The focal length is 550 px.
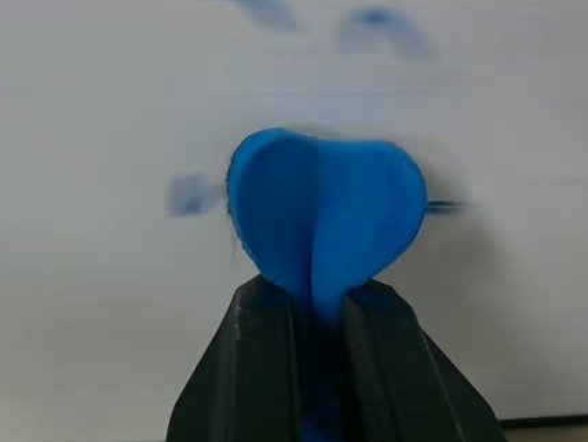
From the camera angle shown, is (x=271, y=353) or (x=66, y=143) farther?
(x=66, y=143)

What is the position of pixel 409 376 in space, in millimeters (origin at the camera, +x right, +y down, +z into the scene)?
(14, 20, 70)

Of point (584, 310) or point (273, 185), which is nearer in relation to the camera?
point (273, 185)

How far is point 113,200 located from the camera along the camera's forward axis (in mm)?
101

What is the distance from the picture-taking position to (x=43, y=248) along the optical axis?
10.6 cm

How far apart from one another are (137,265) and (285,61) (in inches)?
1.97

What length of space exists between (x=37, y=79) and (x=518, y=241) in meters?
0.095

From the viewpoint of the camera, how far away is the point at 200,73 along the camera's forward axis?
0.298ft

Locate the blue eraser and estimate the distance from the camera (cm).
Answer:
(325, 207), 8.8 cm

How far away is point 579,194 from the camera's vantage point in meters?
0.108

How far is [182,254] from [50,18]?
0.049 m

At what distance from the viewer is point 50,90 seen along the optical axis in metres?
0.090

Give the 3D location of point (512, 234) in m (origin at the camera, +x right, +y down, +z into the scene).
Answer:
(0.043, 0.003, 0.111)

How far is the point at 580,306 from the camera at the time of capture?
4.80 inches

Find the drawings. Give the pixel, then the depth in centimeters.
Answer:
[383, 30], 9.0 centimeters

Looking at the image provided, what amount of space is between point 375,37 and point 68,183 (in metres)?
0.061

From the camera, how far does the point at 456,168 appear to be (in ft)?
0.342

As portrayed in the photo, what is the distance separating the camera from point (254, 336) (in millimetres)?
75

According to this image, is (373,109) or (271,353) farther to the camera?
(373,109)
